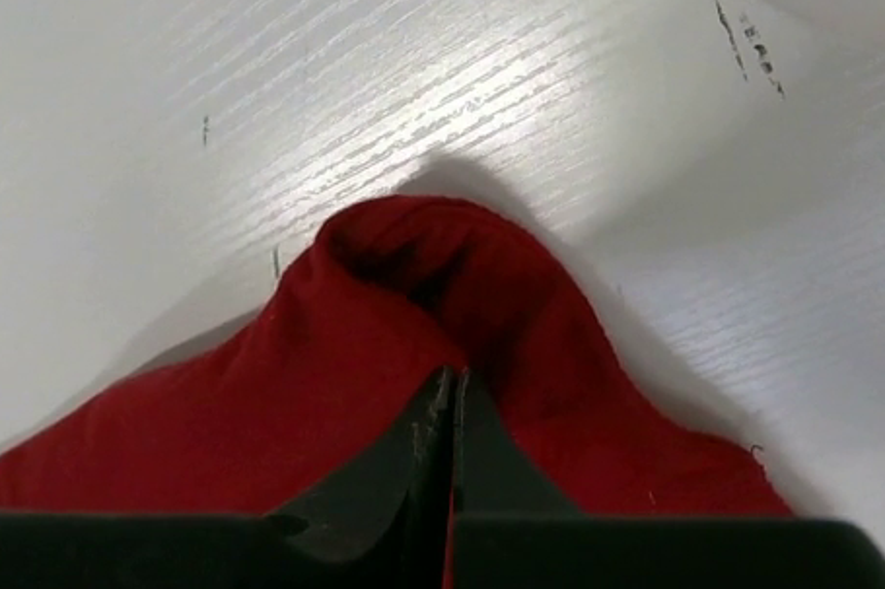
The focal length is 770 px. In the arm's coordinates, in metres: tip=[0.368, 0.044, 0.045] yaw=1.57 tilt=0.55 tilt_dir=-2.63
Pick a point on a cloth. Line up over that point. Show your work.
Cloth: pixel (411, 286)
Going straight down, the gripper lands at: (496, 329)
Gap right in the picture: about -0.019 m
Gap up in the picture: about 0.008 m
Picture right, in the arm's axes = (cos(yaw), sin(yaw)) = (cos(1.57), sin(1.57)) = (0.001, 1.000)
Picture up, in the arm's axes = (-sin(yaw), cos(yaw)) = (-1.000, 0.001)
Move = gap right * picture right + gap up * picture up = -0.019 * (0.001, 1.000) + 0.008 * (-1.000, 0.001) = (-0.008, -0.019) m
New position = tip + move = (0.368, 0.044) + (-0.008, -0.019) = (0.360, 0.025) m
Length of the move = sqrt((-0.008)^2 + (-0.019)^2) = 0.021 m
Lined up before moving (within 0.02 m)? 0.021 >= 0.02, so no
